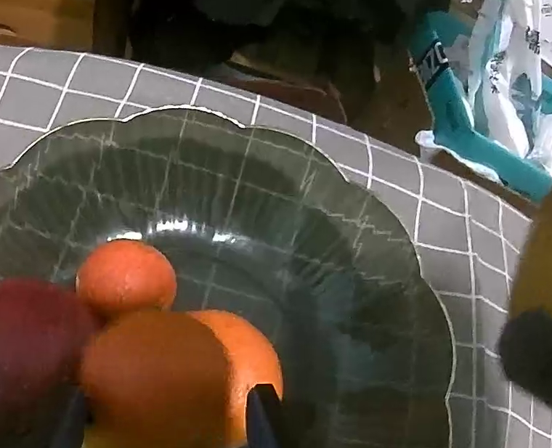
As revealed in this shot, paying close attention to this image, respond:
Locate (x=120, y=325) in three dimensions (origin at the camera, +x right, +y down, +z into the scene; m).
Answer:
(-0.044, 0.029, 0.119)

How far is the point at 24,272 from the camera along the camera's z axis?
0.185m

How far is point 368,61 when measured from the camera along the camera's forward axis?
2.236ft

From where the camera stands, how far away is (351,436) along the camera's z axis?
0.198 metres

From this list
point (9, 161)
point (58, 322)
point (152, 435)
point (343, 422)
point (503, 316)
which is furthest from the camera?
point (503, 316)

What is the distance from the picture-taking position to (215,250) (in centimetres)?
23.8

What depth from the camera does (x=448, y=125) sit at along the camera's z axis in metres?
0.473

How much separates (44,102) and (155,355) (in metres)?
0.207

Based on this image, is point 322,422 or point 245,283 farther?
point 245,283

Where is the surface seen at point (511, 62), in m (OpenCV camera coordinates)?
(0.306, -0.205, 0.479)

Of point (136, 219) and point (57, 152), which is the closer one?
point (57, 152)

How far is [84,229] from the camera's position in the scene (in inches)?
8.53

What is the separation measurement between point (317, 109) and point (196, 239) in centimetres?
51.0

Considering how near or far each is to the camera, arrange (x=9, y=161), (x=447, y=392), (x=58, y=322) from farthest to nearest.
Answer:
(x=9, y=161) > (x=447, y=392) > (x=58, y=322)

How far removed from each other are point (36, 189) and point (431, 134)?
41.6 cm

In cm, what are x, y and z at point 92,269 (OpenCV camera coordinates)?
(-7.7, 1.8, 17.6)

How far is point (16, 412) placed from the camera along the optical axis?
0.119m

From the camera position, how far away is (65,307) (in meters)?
0.145

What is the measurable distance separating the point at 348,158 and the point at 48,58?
0.208 metres

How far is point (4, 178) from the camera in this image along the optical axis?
177mm

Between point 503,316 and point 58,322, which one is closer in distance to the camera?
point 58,322

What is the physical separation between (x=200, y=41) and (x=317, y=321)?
590 millimetres

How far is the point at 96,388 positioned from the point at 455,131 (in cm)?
46.0
